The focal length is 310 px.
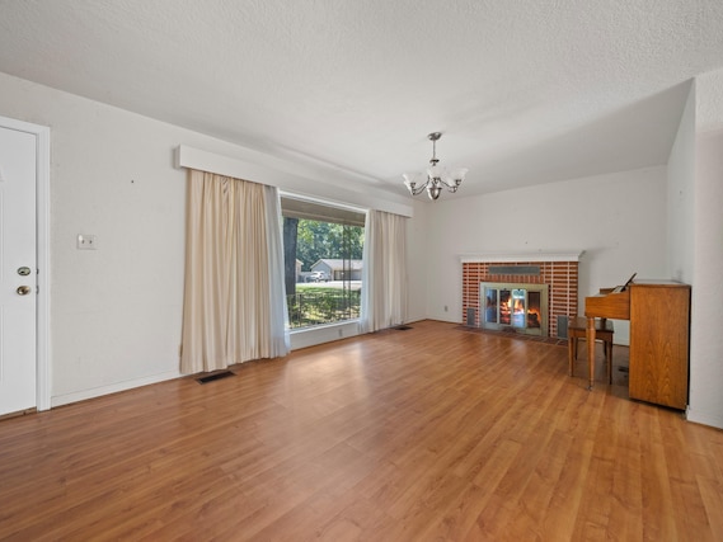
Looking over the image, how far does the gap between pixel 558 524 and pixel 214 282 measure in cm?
312

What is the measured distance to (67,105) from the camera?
237 centimetres

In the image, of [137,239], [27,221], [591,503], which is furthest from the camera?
[137,239]

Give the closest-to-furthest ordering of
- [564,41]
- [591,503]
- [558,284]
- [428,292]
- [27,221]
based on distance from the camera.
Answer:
[591,503] < [564,41] < [27,221] < [558,284] < [428,292]

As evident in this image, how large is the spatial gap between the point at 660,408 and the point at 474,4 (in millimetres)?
3115

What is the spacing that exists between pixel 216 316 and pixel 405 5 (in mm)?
2971

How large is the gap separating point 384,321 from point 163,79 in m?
4.21

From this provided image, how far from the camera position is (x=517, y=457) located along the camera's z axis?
1812mm

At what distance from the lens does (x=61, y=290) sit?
2370 millimetres

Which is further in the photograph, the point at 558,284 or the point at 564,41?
the point at 558,284

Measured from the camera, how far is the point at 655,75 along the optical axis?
221 cm

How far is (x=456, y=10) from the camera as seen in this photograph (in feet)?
5.39

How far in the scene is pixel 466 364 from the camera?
11.4 ft

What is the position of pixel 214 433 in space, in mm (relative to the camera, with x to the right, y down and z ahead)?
(-975, 1073, 2026)

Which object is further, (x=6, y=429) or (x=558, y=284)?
(x=558, y=284)

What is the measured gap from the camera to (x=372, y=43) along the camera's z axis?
6.15 feet

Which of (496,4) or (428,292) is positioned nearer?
(496,4)

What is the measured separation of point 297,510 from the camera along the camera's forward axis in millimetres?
1396

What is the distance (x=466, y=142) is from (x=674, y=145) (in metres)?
2.20

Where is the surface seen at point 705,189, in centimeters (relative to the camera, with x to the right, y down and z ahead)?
(238, -56, 221)

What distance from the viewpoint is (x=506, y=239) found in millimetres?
5413

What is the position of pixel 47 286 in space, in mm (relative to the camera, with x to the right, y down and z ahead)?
(-2386, 117, 2303)

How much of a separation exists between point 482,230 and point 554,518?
16.0ft
